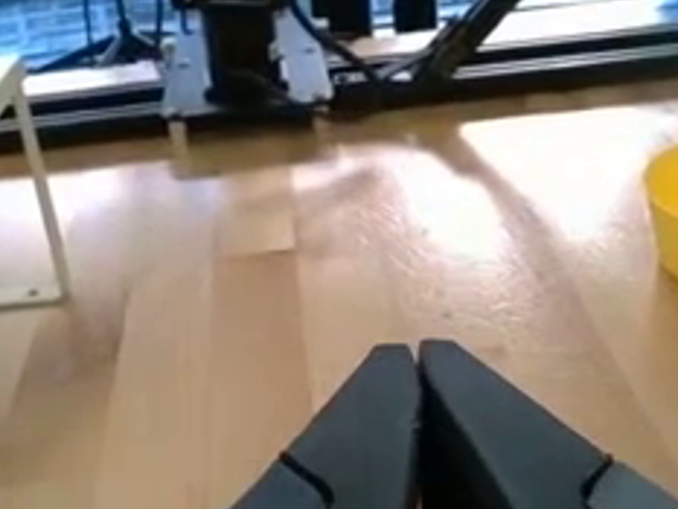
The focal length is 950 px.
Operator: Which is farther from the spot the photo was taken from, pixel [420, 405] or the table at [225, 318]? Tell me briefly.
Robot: The table at [225, 318] lies farther out.
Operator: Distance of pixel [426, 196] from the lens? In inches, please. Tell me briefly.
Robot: About 23.7in from the camera.
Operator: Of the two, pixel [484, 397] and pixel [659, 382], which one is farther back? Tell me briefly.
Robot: I'd go with pixel [659, 382].
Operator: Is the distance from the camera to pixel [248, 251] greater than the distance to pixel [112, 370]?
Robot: yep
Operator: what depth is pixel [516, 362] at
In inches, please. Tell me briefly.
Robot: About 17.7in from the camera.
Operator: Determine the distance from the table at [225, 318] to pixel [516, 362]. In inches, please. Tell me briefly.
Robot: Looks like 6.1in.
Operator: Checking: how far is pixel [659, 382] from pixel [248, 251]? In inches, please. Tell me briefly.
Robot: approx 9.7in
